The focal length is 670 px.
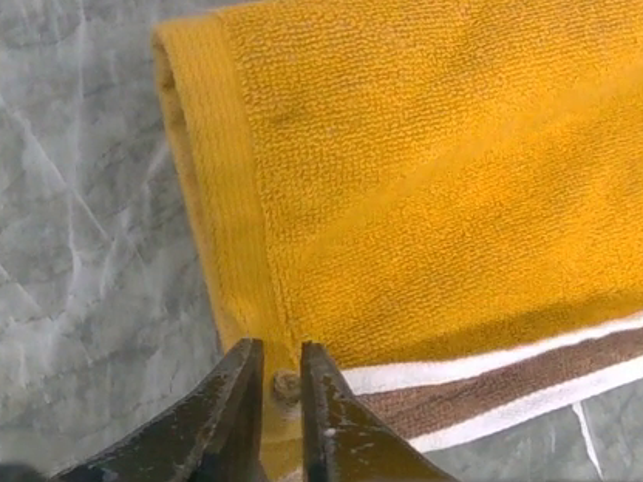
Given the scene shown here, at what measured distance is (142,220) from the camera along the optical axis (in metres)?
0.162

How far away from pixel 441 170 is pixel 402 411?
0.064 metres

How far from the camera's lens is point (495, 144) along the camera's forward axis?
0.597 feet

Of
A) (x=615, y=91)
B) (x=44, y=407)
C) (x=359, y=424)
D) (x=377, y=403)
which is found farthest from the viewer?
(x=615, y=91)

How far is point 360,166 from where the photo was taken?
0.546ft

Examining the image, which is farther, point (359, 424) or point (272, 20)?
point (272, 20)

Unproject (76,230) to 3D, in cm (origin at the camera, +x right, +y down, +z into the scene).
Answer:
(-5.8, -0.2, 15.7)

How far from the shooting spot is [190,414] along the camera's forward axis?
97mm

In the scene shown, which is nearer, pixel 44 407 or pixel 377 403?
pixel 44 407

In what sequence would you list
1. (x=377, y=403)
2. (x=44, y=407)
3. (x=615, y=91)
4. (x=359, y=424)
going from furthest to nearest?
(x=615, y=91) → (x=377, y=403) → (x=44, y=407) → (x=359, y=424)

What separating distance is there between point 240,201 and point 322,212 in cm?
2.1

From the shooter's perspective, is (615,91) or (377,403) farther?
(615,91)

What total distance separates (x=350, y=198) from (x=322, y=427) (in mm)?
83

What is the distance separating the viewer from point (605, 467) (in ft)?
0.638

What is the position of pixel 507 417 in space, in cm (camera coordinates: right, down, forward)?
(5.1, 4.9, 18.3)

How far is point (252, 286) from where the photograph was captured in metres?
0.163

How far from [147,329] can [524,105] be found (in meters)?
0.114

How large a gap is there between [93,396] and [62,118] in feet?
0.217

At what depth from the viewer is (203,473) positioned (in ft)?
0.251

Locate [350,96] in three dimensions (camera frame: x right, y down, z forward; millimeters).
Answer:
(7, -35, 163)

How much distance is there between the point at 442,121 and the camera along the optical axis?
17.2 cm

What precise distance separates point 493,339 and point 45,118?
12.9 centimetres

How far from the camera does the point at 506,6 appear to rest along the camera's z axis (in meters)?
0.178
